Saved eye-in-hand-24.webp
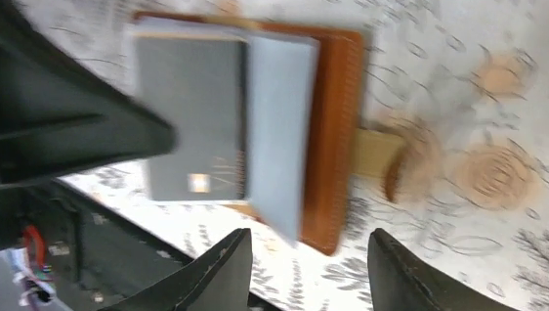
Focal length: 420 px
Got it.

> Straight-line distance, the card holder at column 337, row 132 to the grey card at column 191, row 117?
81 mm
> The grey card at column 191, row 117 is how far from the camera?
228 mm
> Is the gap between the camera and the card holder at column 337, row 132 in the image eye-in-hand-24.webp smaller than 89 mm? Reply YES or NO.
NO
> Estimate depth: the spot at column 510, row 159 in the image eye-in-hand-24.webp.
155 mm
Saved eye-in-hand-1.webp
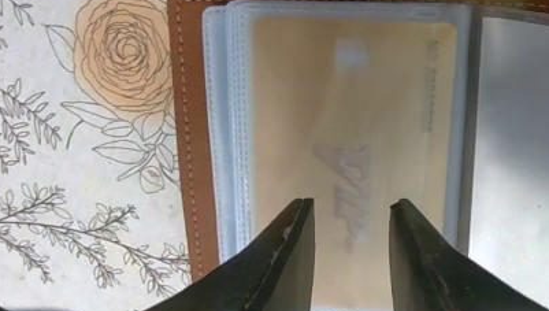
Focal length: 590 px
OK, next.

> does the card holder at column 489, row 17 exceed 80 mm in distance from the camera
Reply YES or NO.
YES
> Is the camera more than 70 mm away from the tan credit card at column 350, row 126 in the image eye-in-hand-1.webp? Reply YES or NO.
YES
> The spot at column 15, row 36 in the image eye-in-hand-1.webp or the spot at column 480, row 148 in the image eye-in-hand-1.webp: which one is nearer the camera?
the spot at column 480, row 148 in the image eye-in-hand-1.webp
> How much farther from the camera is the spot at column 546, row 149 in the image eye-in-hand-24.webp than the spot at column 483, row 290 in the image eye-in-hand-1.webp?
63 mm
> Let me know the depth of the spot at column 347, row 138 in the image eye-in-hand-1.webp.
164 mm
